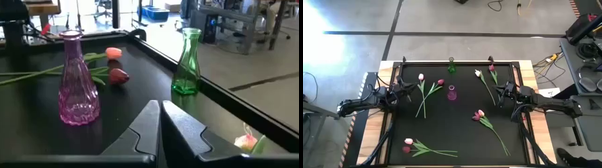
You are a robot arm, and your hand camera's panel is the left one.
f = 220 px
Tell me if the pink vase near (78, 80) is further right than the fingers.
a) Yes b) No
b
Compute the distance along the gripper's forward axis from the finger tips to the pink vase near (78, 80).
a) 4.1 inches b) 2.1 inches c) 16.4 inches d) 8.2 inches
d
